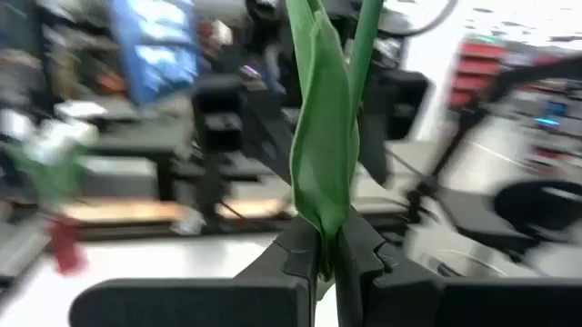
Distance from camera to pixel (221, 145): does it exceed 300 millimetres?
Nope
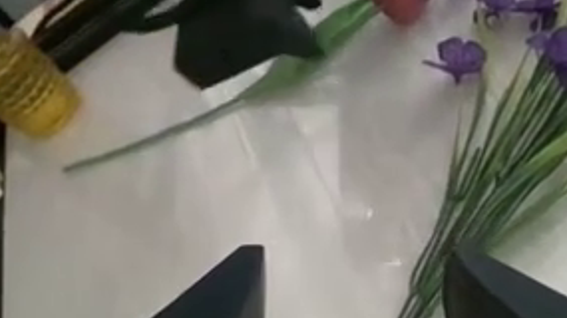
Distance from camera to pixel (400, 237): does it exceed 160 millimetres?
Yep
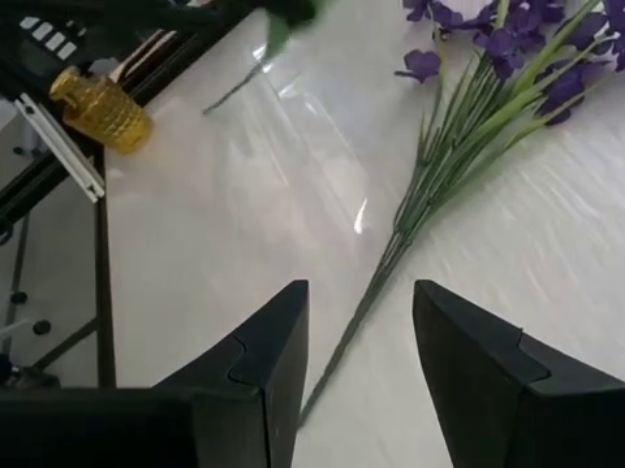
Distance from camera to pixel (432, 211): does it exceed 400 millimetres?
Nope
